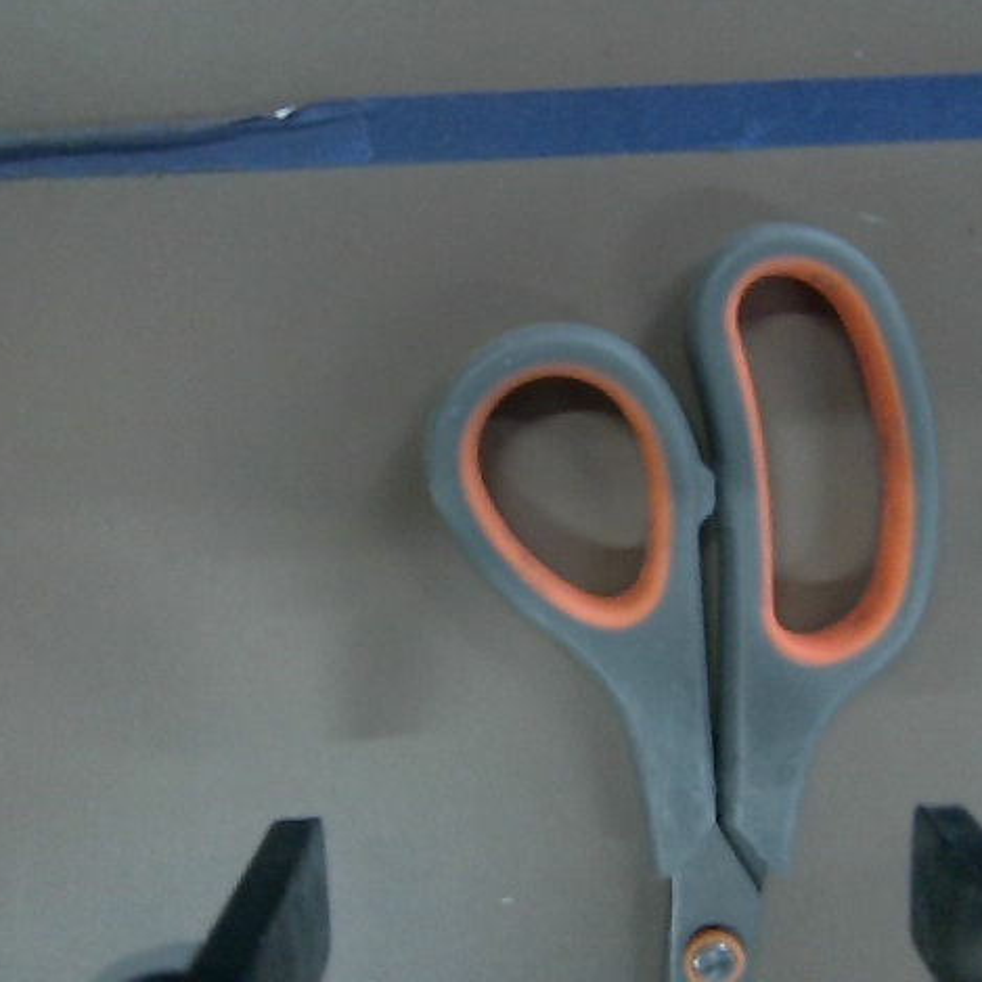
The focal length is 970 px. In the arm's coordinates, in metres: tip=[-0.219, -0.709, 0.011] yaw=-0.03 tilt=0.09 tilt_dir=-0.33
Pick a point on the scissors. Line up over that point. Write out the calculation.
Scissors: at (671, 652)
Where the gripper would land: (605, 811)
Error right in the picture ≈ 0.009 m
Error up in the picture ≈ 0.031 m
Picture right, in the arm's axes = (cos(yaw), sin(yaw)) = (cos(-0.03), sin(-0.03)) = (1.000, -0.030)
Picture up, in the arm's axes = (-sin(yaw), cos(yaw)) = (0.030, 1.000)
Move = error right · picture right + error up · picture up = 0.009 · (1.000, -0.030) + 0.031 · (0.030, 1.000) = (0.010, 0.031) m
Goal = tip + move = (-0.219, -0.709) + (0.010, 0.031) = (-0.209, -0.678) m
Distance to move = √(0.010² + 0.031²) = 0.033 m
Lined up before the move (within 0.02 m)? 0.033 ≥ 0.02, so no
